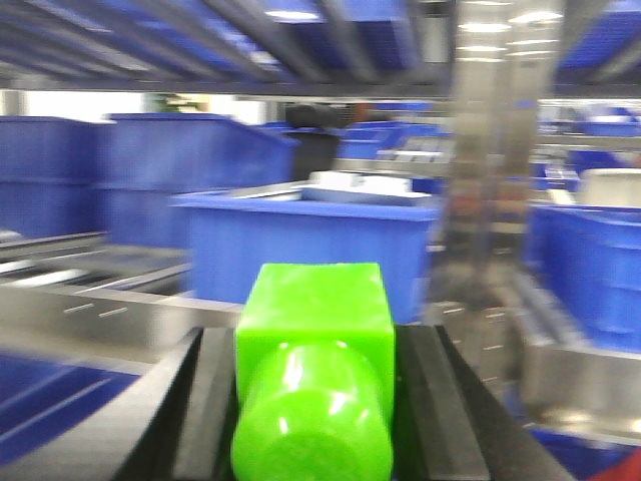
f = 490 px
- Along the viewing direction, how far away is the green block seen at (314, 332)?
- Roughly 0.095 metres.
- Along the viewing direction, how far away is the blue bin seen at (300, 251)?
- Roughly 0.697 metres.
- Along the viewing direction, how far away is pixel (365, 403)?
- Roughly 0.088 metres.
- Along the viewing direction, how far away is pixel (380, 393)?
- Roughly 0.094 metres.
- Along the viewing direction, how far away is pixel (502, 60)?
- Roughly 0.670 metres.
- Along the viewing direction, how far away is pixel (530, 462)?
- Roughly 0.074 metres.
